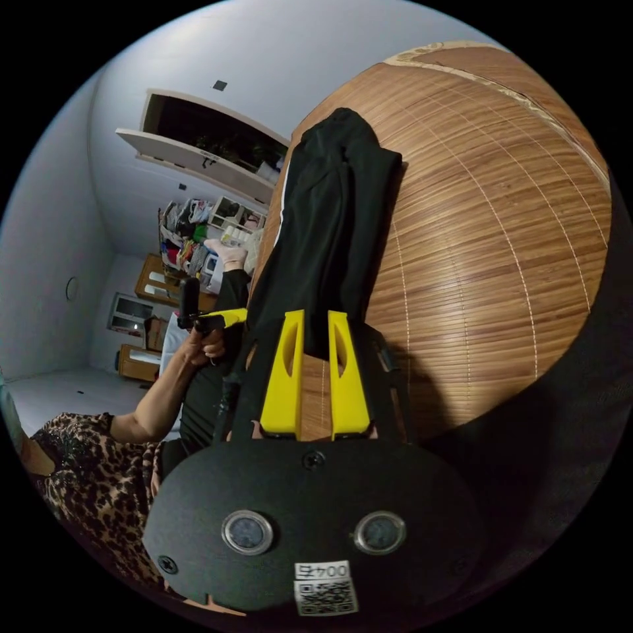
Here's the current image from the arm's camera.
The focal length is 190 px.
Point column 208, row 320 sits 32.1 centimetres from the camera.
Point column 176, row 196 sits 182.9 centimetres from the camera.
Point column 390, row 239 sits 21.2 centimetres from the camera.
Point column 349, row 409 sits 6.6 centimetres from the camera.
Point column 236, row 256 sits 78.8 centimetres from the camera.
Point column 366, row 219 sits 21.2 centimetres from the camera.
